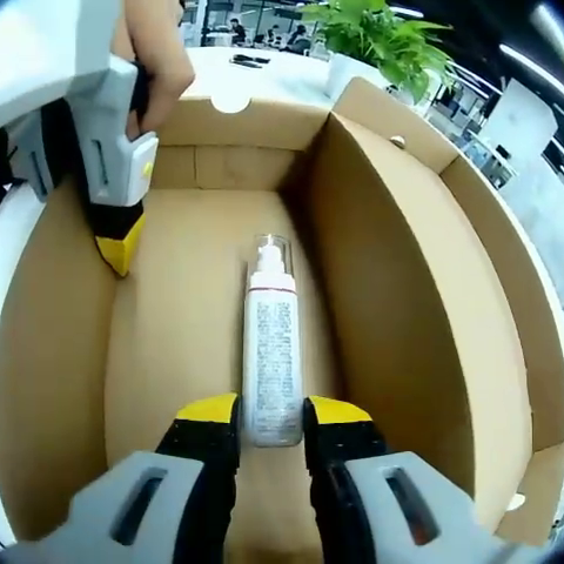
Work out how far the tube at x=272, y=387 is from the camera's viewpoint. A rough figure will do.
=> Around 11 cm
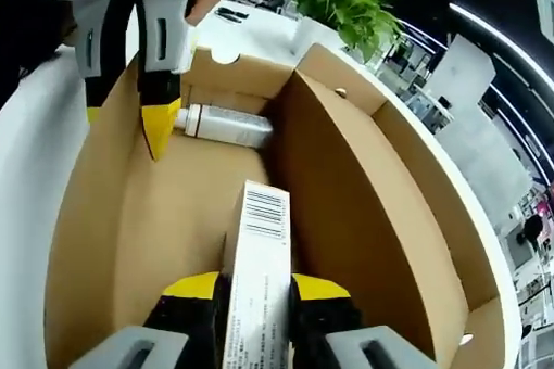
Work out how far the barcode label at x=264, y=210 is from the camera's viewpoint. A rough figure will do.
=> Around 13 cm
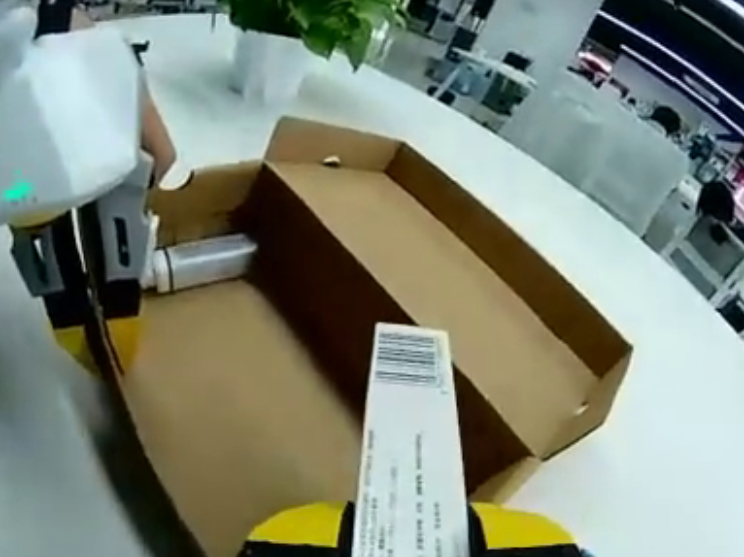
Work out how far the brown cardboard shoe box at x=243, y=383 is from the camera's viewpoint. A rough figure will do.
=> Around 27 cm
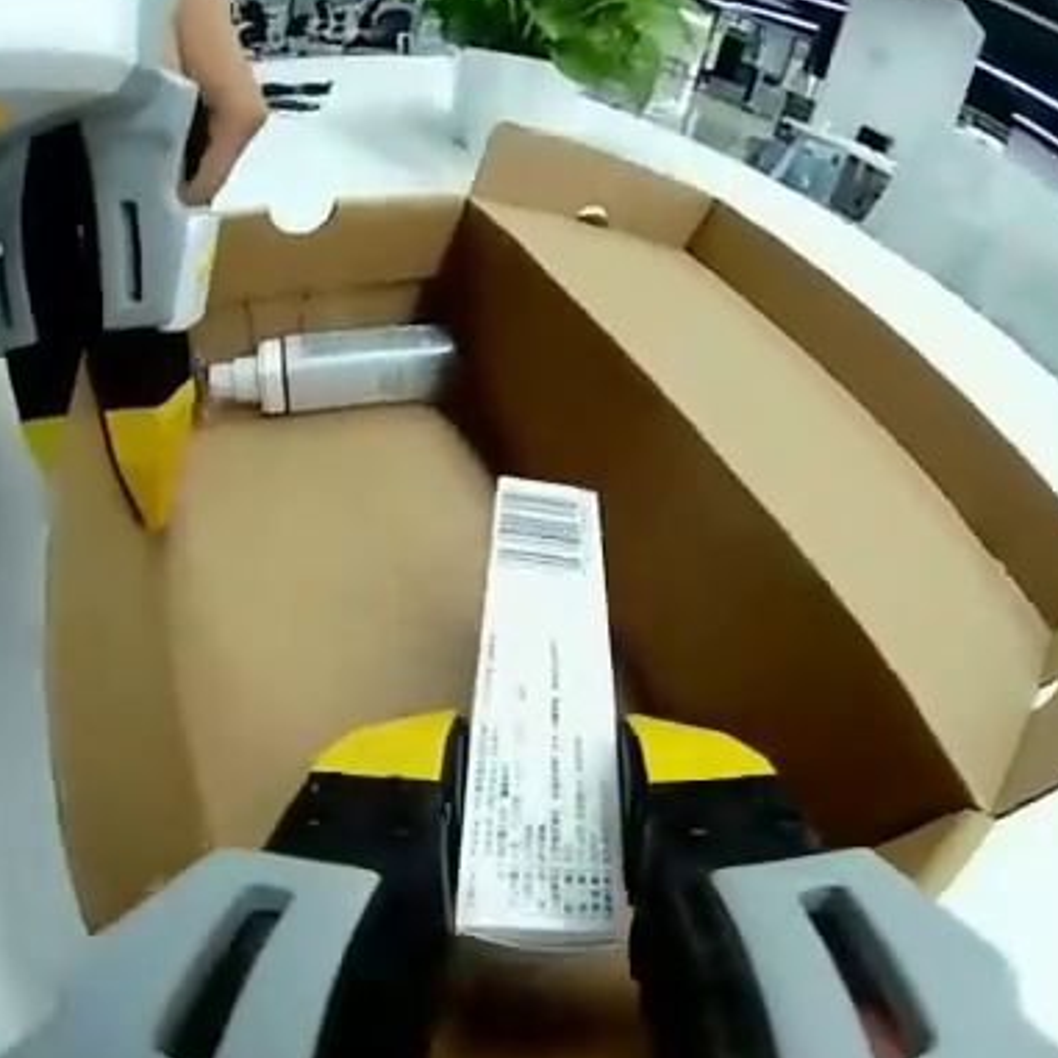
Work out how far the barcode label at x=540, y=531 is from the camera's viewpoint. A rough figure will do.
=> Around 14 cm
